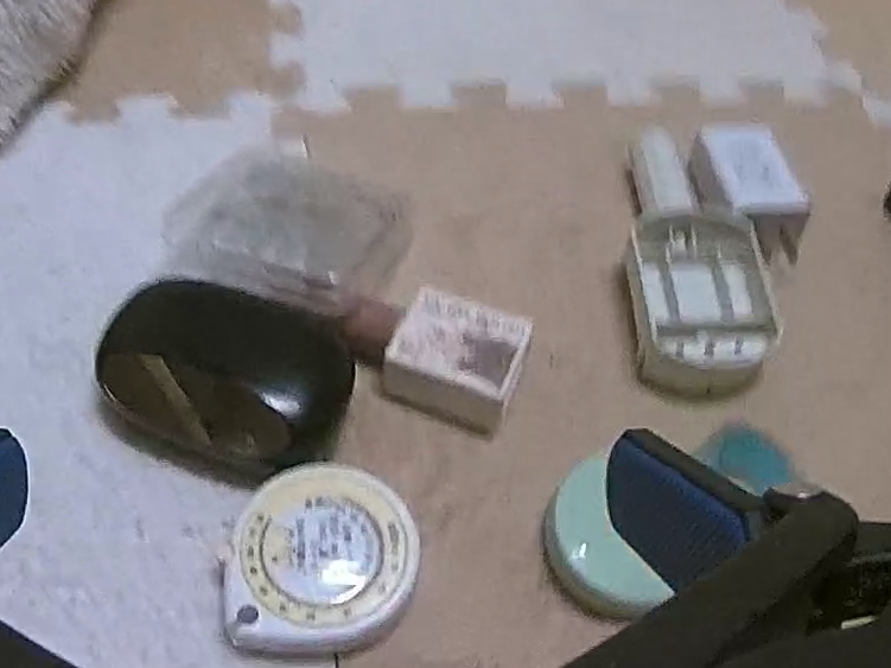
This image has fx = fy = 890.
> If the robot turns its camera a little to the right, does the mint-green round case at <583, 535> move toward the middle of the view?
yes
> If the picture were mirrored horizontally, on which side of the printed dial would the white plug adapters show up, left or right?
left
